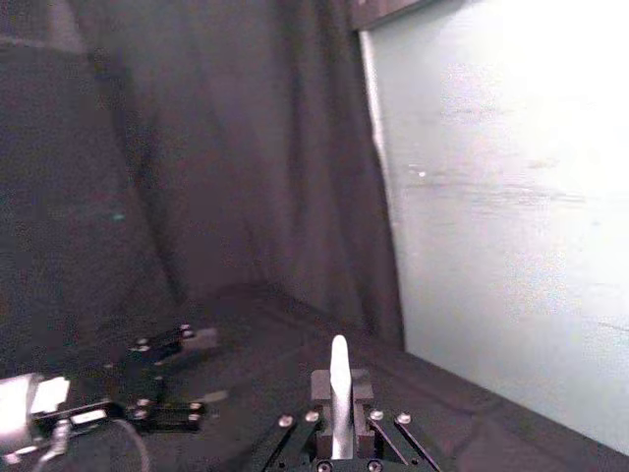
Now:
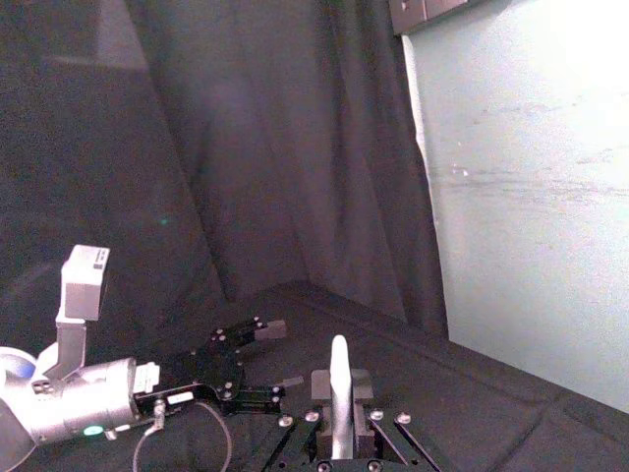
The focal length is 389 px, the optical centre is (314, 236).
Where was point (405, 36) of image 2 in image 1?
[363, 32]
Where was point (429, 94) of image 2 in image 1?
[388, 94]
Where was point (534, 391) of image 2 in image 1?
[472, 401]
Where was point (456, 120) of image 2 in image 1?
[413, 121]
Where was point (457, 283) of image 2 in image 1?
[413, 285]
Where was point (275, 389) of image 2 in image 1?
[195, 406]
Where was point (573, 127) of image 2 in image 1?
[523, 132]
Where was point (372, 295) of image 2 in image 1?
[329, 296]
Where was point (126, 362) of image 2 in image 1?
[26, 378]
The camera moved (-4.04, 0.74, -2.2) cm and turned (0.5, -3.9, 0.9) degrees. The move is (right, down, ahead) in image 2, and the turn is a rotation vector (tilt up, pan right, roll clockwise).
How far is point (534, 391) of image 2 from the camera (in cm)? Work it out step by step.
Same point in image 1: (472, 401)
Lens distortion: small
Without the rotation = (472, 401) rotated by (-0.5, 3.9, -0.9) degrees = (507, 407)
Shift in x = 507 - 534 = -27 px
Pixels from centre = 507 - 314 = 193 px
Depth = (focal length * move right - pixels from centre * move ahead) / shift = (389 * (-4.04) - 193 * (-2.2)) / (-27) = (-1571.56 - (-424.6)) / (-27) = -1146.96 / (-27) = 42.5 cm
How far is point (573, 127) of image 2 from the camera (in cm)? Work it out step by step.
Same point in image 1: (523, 132)
Lens distortion: small
Without the rotation = (523, 132) rotated by (-0.5, 3.9, -0.9) degrees = (556, 128)
Shift in x = 556 - 573 = -17 px
Pixels from centre = 556 - 314 = 242 px
Depth = (focal length * move right - pixels from centre * move ahead) / shift = (389 * (-4.04) - 242 * (-2.2)) / (-17) = (-1571.56 - (-532.4)) / (-17) = -1039.16 / (-17) = 61.1 cm
